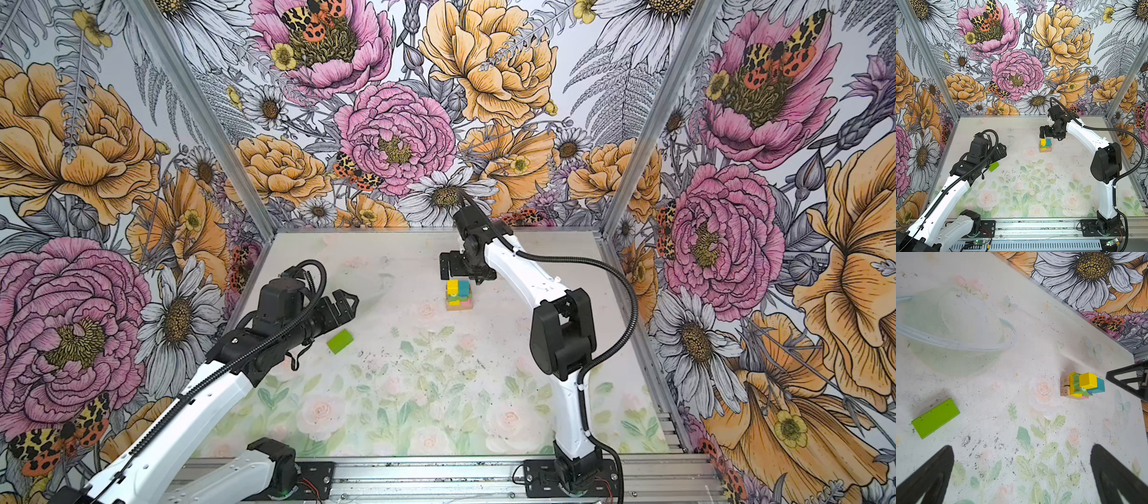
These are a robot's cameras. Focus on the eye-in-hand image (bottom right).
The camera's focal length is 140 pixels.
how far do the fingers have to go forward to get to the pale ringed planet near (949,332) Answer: Approx. 0.235 m.
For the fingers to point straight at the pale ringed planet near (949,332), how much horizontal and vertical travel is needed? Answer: Left by 0.148 m, then up by 0.027 m.
